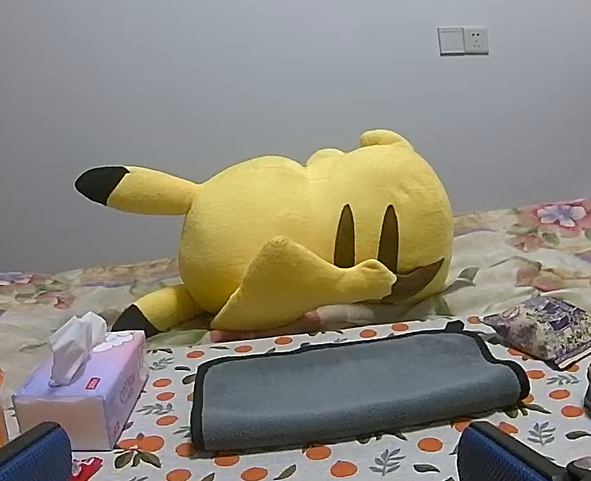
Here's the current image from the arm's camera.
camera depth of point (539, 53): 1.87 m
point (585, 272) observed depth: 0.90 m
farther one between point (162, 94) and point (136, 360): point (162, 94)
